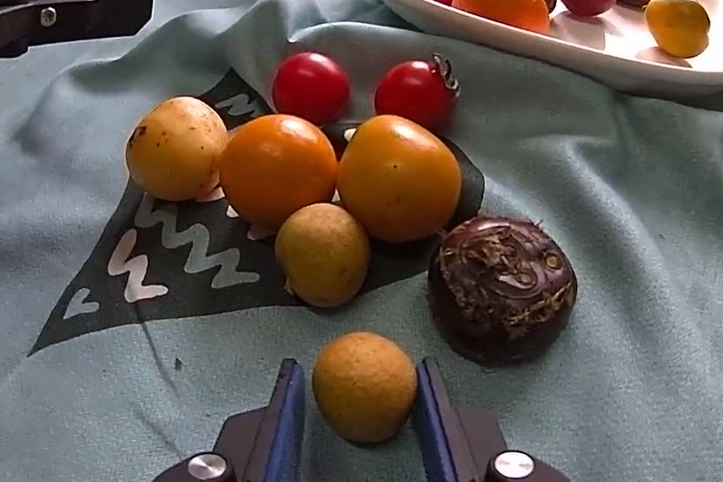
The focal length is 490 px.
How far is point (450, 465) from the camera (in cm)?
7.6
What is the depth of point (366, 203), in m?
0.14
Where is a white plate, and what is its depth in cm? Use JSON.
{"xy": [634, 69], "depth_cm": 16.3}
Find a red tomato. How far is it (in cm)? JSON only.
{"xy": [310, 87], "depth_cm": 18.3}
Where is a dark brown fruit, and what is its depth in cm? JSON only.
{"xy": [501, 281], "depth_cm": 12.4}
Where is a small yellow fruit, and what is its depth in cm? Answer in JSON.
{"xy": [364, 378], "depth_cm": 10.9}
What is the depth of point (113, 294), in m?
0.15
